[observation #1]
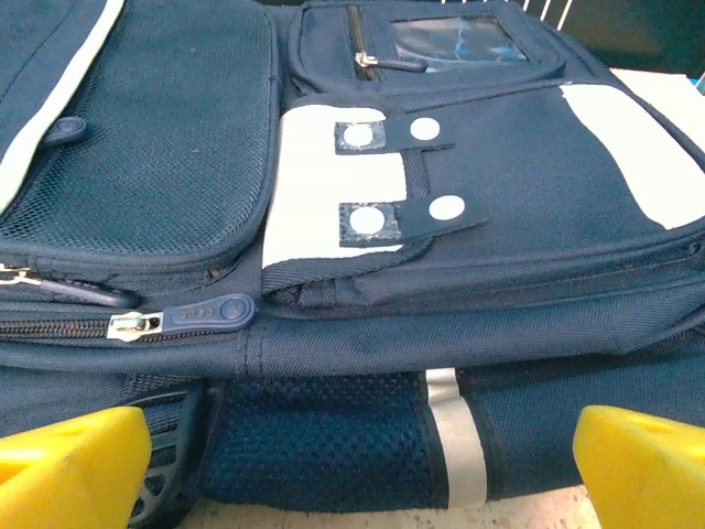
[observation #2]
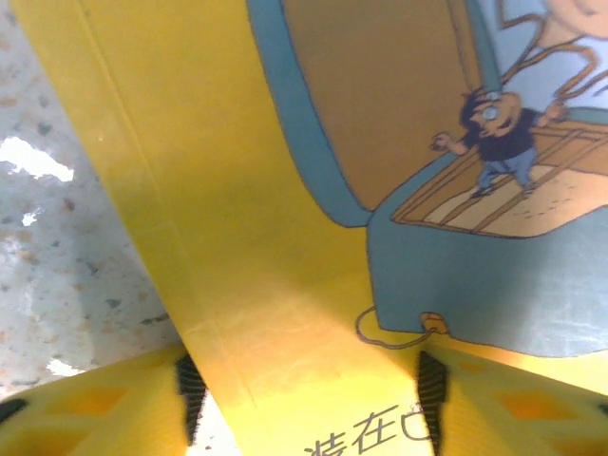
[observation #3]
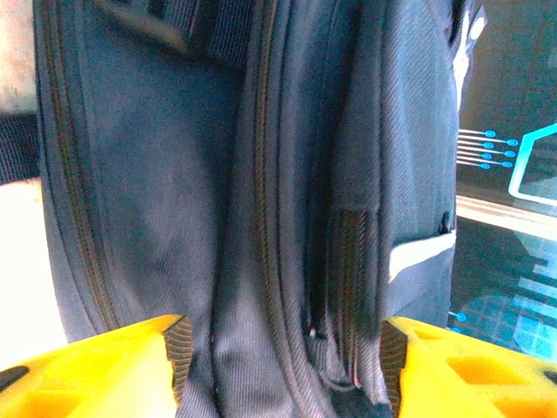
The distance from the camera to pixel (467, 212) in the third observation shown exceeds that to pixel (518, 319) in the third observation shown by 13.2 cm.
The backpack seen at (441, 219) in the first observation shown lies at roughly 17.2 cm from the camera.
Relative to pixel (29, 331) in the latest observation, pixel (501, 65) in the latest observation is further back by 36.3 cm.
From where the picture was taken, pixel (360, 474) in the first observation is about 13.6 cm away.
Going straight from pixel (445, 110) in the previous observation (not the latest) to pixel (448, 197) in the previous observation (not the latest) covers 1.8 cm.
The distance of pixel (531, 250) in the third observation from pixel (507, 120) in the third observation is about 36.8 cm.
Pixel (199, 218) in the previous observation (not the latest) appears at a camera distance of 7.2 cm.
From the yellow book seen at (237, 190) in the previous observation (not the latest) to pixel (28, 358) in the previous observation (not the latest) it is 6.3 cm.
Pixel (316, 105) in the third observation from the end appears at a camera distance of 22.6 cm.
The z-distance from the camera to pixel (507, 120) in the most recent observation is 59.7 cm.
